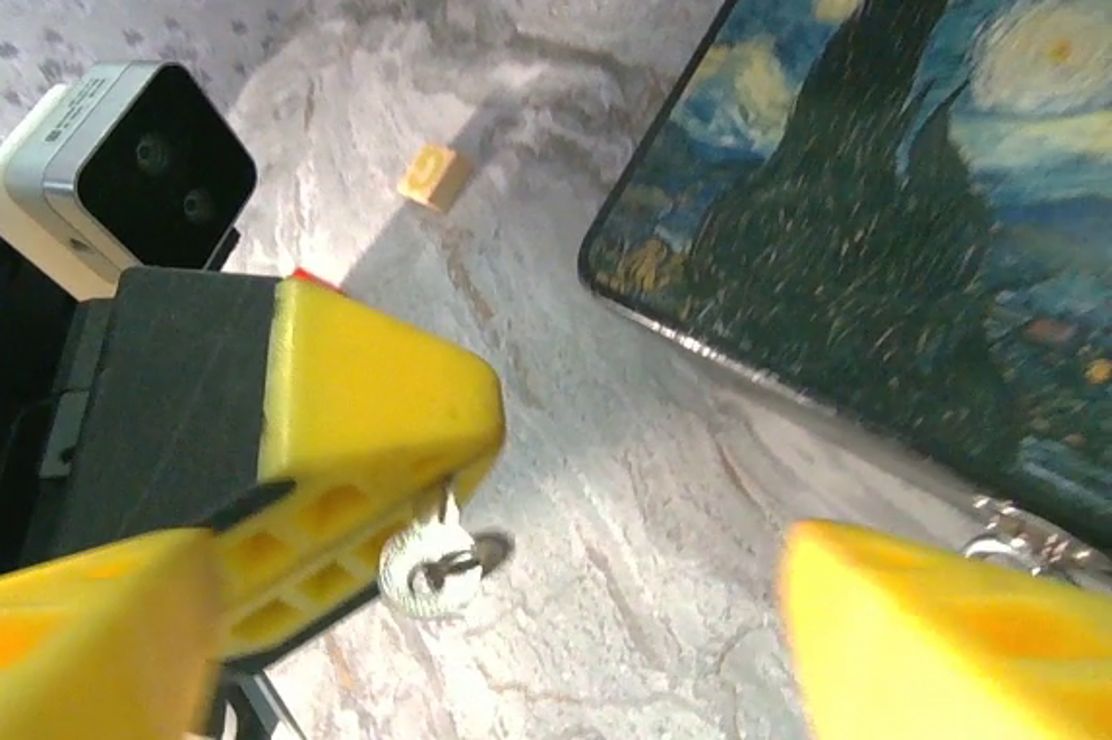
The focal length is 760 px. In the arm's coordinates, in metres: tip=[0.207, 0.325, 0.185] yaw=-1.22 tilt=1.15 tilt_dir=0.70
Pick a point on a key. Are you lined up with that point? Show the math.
Key: at (438, 564)
Going straight down, the gripper lands at: (872, 670)
Offset right in the picture ~ -0.023 m
Offset up in the picture ~ 0.005 m
Picture right, in the arm's axes = (cos(yaw), sin(yaw)) = (cos(-1.22), sin(-1.22)) = (0.344, -0.939)
Picture up, in the arm's axes = (-sin(yaw), cos(yaw)) = (0.939, 0.344)
Move = offset right * picture right + offset up * picture up = -0.023 * (0.344, -0.939) + 0.005 * (0.939, 0.344) = (-0.003, 0.023) m
Goal = tip + move = (0.207, 0.325) + (-0.003, 0.023) = (0.204, 0.348) m
Distance to move = sqrt((-0.003)**2 + 0.023**2) = 0.023 m
Lined up (within 0.02 m)? 0.023 >= 0.02, so no
